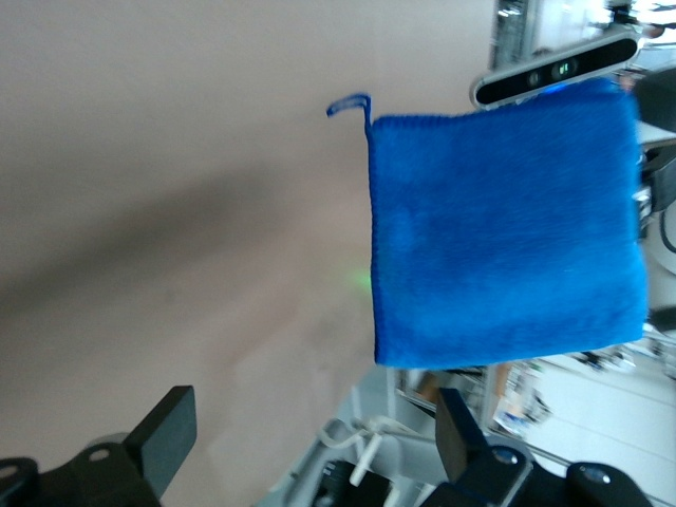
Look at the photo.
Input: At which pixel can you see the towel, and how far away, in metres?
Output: (507, 226), 0.19 metres
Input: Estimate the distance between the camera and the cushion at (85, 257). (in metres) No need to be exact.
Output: I don't see the cushion anywhere in the frame.
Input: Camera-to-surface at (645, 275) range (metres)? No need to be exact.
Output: about 0.19 metres
